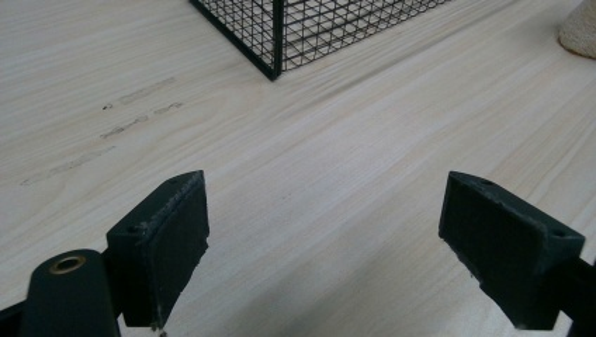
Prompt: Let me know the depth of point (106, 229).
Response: 157 mm

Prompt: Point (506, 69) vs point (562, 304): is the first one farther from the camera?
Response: yes

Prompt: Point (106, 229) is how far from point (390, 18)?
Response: 275 mm

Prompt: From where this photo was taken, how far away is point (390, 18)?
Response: 275 mm

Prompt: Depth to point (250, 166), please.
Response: 182 mm

